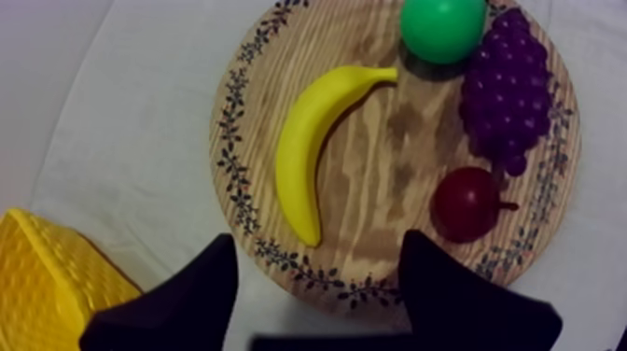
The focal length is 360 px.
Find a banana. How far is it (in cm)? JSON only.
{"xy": [308, 154], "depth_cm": 28.4}
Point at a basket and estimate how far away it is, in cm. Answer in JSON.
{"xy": [48, 288], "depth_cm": 36.3}
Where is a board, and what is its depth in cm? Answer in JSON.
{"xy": [383, 187], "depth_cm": 29.3}
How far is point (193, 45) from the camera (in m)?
0.381
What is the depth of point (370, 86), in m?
0.295
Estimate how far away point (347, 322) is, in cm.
28.2
